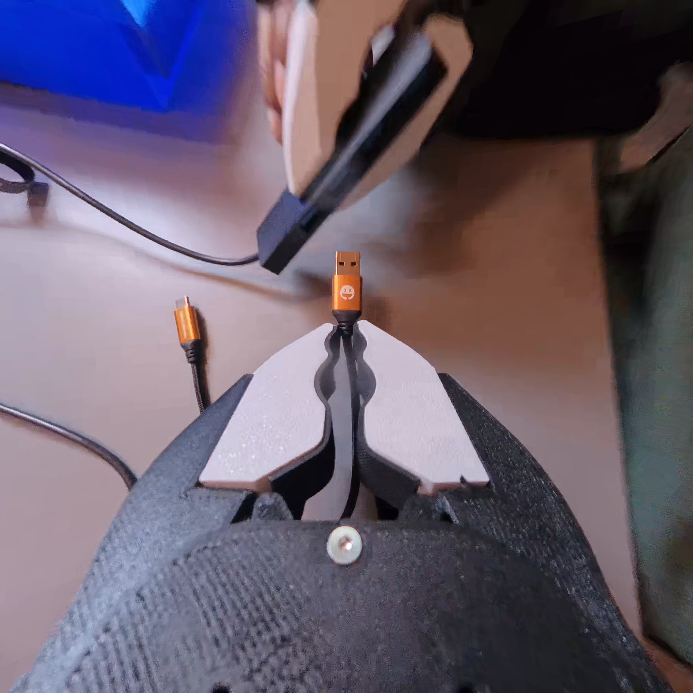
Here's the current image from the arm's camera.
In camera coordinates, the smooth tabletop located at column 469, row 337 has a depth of 18.0 cm.
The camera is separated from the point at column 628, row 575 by 15.4 cm.
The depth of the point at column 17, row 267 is 17.3 cm.
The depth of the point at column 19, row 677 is 12.9 cm.
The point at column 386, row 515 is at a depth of 15.4 cm.
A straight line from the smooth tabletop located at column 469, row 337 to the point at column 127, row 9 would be 25.6 cm long.
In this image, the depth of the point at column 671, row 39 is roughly 20.9 cm.
